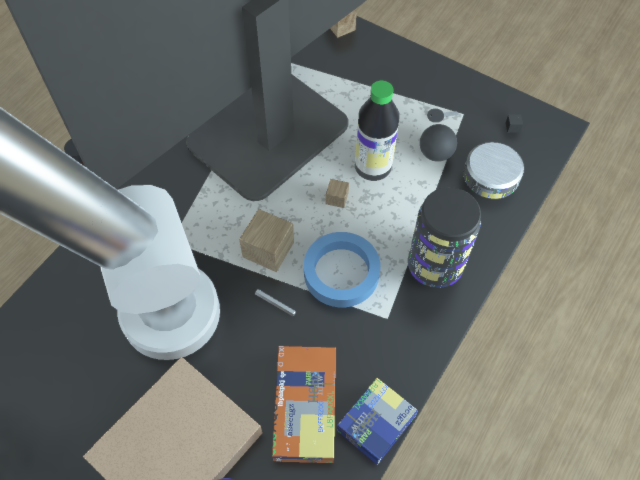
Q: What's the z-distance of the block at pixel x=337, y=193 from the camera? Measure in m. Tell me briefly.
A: About 1.040 m from the camera.
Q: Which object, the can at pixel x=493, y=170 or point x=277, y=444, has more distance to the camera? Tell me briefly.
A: The can at pixel x=493, y=170, by depth.
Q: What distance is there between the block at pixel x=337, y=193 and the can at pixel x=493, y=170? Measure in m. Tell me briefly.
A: About 0.234 m, straight-line.
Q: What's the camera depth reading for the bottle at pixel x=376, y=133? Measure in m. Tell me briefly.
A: Approximately 0.986 m.
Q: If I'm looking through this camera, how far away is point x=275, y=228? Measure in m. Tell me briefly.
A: Around 0.980 m.
